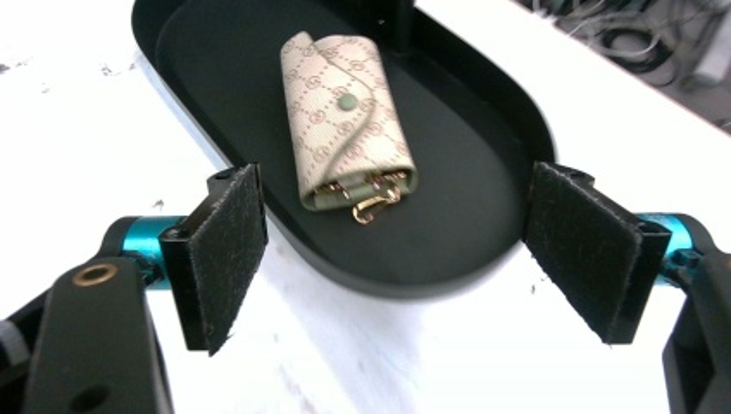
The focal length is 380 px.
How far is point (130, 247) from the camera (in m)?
0.079
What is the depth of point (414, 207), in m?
0.203
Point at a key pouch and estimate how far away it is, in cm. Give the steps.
Position in the image: (349, 121)
Edge pixels: (290, 126), (396, 110)
Span in the image = √((396 - 290)² + (126 - 110)²) = 107 px
Real span ≈ 5.7 cm
Distance = focal length × real span / span in the image = 380 × 5.7 / 107 = 20.2 cm
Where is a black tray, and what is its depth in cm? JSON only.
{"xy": [481, 130], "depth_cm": 22.7}
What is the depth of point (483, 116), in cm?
23.1
